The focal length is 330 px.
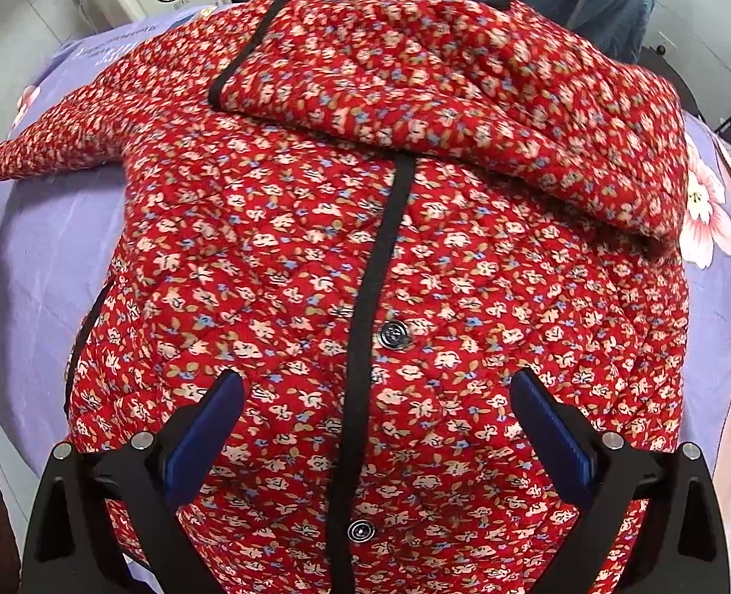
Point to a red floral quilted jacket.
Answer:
(429,262)

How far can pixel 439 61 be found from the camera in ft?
0.876

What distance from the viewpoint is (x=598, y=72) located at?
0.219 m

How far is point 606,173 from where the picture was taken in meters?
0.233

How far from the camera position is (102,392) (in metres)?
0.247

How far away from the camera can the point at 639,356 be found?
24.6 centimetres

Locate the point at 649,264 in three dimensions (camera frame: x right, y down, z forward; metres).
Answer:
(0.302, -0.030, 0.255)

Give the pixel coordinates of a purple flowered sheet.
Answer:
(37,250)

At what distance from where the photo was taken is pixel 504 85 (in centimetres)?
25.3

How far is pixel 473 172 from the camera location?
0.915 ft

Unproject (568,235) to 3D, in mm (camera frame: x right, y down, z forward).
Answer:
(202, -59, 281)

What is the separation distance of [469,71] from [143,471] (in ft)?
1.211

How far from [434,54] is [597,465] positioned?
356 mm

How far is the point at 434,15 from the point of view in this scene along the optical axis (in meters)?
0.242
